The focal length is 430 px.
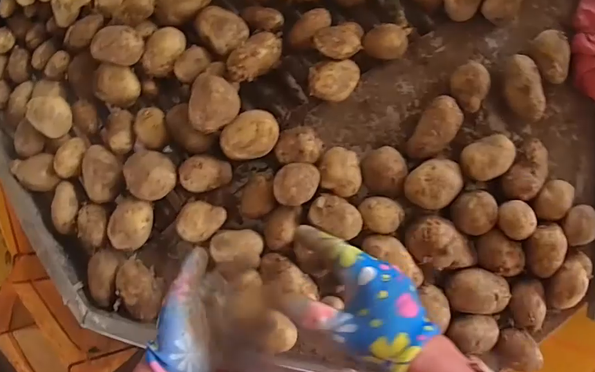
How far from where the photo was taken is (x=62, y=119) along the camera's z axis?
1.665 ft

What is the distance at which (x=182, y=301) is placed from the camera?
374mm

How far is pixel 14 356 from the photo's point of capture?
823 millimetres

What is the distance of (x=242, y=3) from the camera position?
549 millimetres

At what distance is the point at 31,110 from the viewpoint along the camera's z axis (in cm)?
50.0

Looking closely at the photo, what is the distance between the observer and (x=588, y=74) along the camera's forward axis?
0.465 m

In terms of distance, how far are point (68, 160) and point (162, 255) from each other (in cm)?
18.5

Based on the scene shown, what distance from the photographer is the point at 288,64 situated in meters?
0.547

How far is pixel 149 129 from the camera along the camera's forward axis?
0.518m

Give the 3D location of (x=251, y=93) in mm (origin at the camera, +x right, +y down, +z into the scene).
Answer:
(-62, -123, 553)

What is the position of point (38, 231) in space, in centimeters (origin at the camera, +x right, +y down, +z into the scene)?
(-37.6, 4.6, 52.8)

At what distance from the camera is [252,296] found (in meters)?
0.401

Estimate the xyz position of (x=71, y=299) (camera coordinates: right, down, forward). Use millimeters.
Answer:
(-316, 136, 506)
